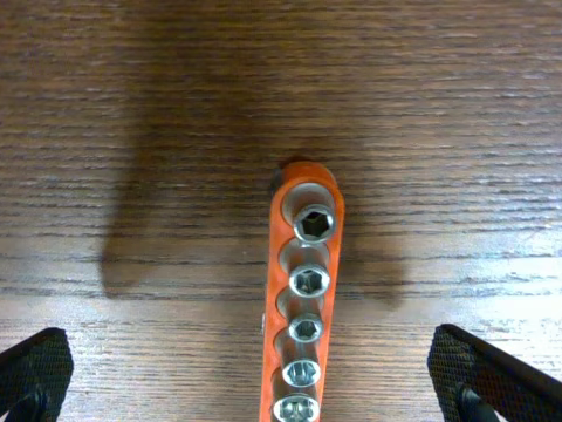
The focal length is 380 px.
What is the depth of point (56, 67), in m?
0.084
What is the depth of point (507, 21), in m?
0.077
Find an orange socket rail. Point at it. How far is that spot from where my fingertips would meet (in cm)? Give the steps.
Where the fingertips would meet: pixel (248, 346), depth: about 9.5 cm
Orange socket rail: pixel (307, 210), depth: about 7.3 cm
Forward = object depth - fingertip depth = 7.3 - 9.5 = -2.2 cm
Right of the fingertips: about 1.1 cm
Down from the fingertips: about -3.4 cm
Distance = sqrt(forward^2 + right^2 + down^2) = sqrt((-2.2)^2 + 1.1^2 + (-3.4)^2) = 4.2 cm
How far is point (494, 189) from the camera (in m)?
0.091
